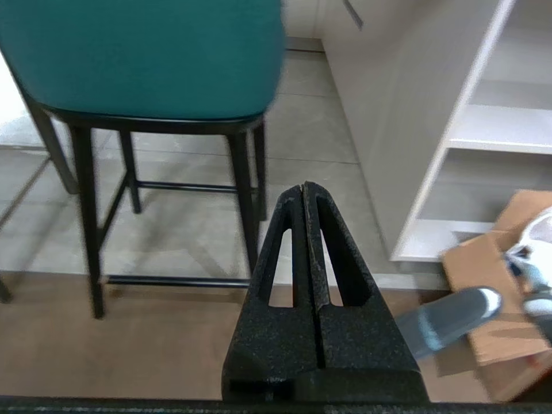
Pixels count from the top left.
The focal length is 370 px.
estimated depth of the teal stool @ (133, 52) = 46.1 cm
camera-to-surface at (537, 29) distance = 91.1 cm
distance from camera to the surface at (411, 22) = 88.8 cm
depth to the surface at (158, 296) = 94.7 cm
depth to the surface at (210, 164) = 140.0 cm
farther item, the surface at (377, 126) vs the surface at (308, 39) = The surface at (308, 39)
the surface at (411, 189) distance from lens = 85.7 cm
3D dist the teal stool @ (133, 52) to the surface at (377, 126) = 83.8 cm
